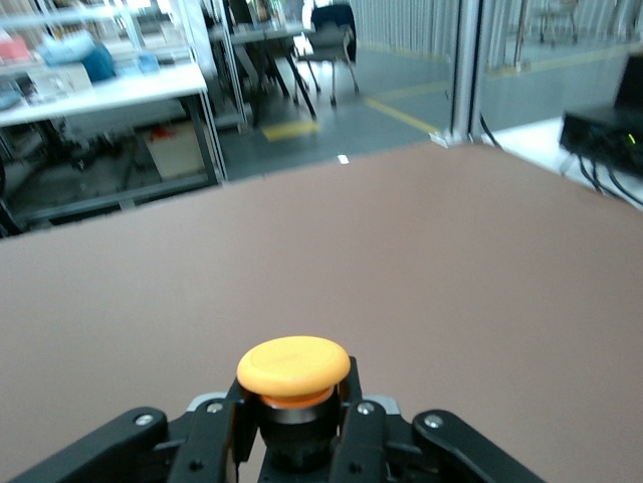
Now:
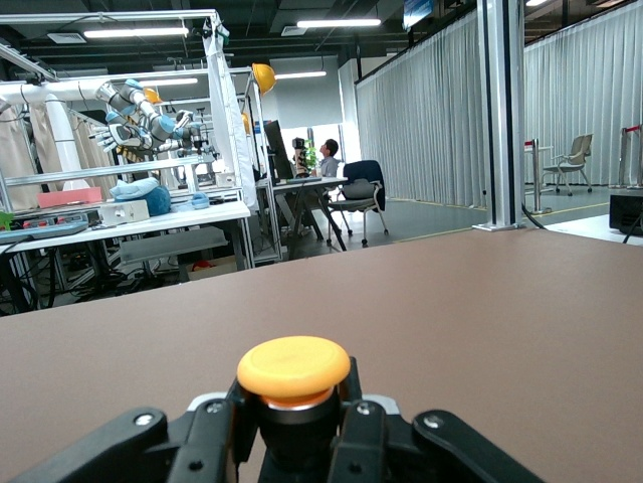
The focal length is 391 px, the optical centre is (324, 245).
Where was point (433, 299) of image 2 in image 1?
[378, 245]
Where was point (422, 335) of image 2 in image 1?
[362, 292]
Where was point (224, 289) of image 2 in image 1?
[184, 222]
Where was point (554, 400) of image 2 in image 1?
[452, 368]
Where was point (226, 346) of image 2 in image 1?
[191, 302]
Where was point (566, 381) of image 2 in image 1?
[466, 349]
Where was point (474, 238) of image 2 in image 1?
[430, 157]
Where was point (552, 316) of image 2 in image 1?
[474, 272]
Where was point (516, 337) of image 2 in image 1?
[440, 297]
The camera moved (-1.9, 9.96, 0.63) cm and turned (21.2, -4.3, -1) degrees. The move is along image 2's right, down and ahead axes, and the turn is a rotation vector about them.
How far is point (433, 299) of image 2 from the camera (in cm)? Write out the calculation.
In image 1: (378, 245)
Lens distortion: small
With the camera's turn undone = (378, 245) rotated by (-21.2, 4.3, 1) degrees = (412, 399)
Shift in y = 399 - 299 = 100 px
Pixels from centre = 399 - 245 = 154 px
Depth = (focal length · move down - pixels from centre · move ahead) / shift = (391 · 9.96 - 154 · 0.63) / 100 = (3894.36 - 97.02) / 100 = 3797.34 / 100 = 38.0 cm
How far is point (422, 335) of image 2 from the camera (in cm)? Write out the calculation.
In image 1: (362, 292)
Lens distortion: small
With the camera's turn undone = (362, 292) rotated by (-21.2, 4.3, 1) degrees = (397, 456)
Shift in y = 456 - 335 = 121 px
Pixels from centre = 456 - 245 = 211 px
Depth = (focal length · move down - pixels from centre · move ahead) / shift = (391 · 9.96 - 211 · 0.63) / 121 = (3894.36 - 132.93) / 121 = 3761.43 / 121 = 31.1 cm
